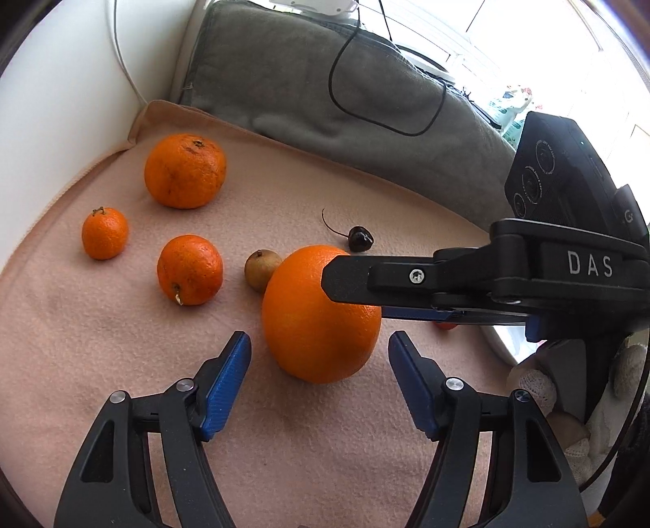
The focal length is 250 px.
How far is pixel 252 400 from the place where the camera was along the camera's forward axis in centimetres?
11.4

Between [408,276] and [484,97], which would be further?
[484,97]

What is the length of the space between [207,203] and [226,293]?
3.74 inches

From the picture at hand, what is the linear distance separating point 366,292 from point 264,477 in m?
0.101

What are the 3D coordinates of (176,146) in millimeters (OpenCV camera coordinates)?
(-112, -96, 152)

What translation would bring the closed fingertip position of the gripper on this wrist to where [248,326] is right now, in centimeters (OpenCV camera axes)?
(-4.3, -0.1, 1.2)

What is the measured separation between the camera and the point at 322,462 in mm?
102

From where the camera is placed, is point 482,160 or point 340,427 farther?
point 482,160

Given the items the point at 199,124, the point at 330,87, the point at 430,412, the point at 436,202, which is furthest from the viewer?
the point at 436,202

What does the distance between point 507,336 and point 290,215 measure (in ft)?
0.980

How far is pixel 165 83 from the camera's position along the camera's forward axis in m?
0.212

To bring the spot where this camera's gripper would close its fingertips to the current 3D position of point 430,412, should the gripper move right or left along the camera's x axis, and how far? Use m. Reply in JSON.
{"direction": "right", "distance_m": 0.034}

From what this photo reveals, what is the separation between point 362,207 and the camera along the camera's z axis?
0.962 feet

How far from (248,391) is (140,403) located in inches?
2.47

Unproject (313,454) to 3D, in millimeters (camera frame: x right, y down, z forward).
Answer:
(-4, 96, 104)

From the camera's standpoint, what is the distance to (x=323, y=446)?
10.9 centimetres

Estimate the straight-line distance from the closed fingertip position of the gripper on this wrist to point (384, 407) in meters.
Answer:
0.066

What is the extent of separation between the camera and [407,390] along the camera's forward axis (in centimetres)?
8.4

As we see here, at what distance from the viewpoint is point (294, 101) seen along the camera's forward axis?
0.887ft

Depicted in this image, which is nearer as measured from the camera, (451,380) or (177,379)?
(451,380)

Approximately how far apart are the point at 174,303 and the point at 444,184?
1.265 feet

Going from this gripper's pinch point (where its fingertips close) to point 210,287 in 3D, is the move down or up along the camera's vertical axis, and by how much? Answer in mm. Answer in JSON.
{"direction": "up", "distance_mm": 25}

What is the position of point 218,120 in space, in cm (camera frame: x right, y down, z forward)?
(-13.1, -19.2, 25.9)

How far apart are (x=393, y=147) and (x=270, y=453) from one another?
349 millimetres

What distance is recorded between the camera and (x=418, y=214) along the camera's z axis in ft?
1.144

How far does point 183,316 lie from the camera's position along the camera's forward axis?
0.419 feet

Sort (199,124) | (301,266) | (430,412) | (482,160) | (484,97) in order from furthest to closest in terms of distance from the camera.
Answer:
1. (484,97)
2. (482,160)
3. (199,124)
4. (301,266)
5. (430,412)
